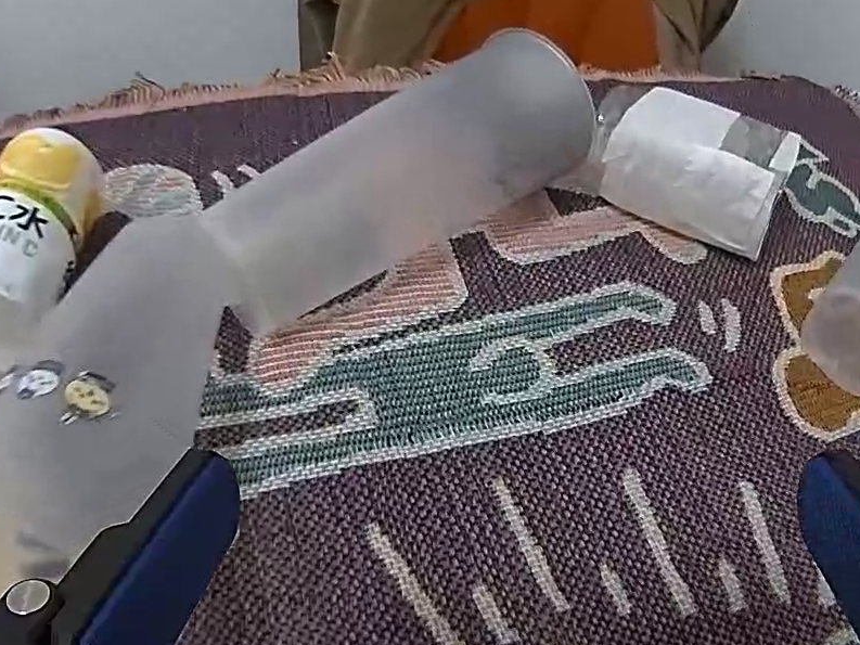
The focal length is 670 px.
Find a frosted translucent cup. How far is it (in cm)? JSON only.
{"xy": [482, 134], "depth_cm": 30.4}
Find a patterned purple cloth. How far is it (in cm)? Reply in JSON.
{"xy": [517, 637], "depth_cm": 19.2}
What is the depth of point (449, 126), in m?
0.30
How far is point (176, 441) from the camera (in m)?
0.19
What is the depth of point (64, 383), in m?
0.16
